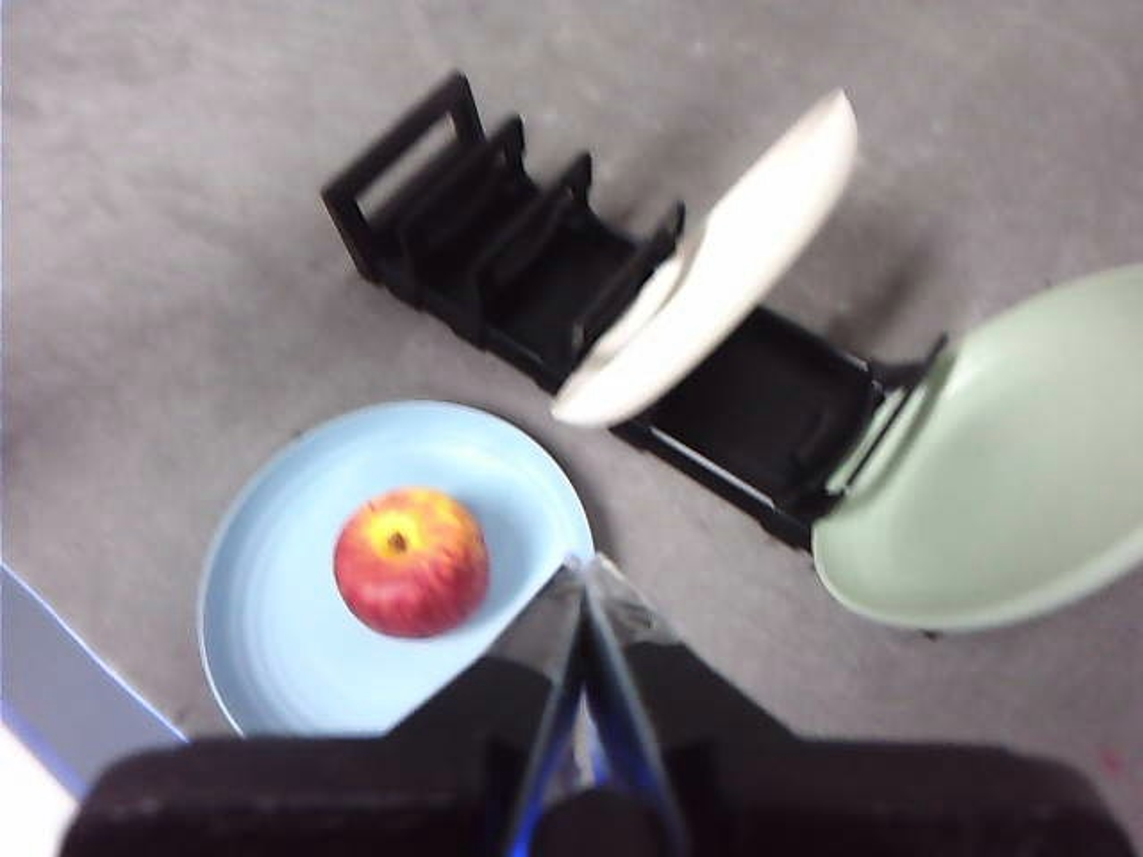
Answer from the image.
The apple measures 7 centimeters across.
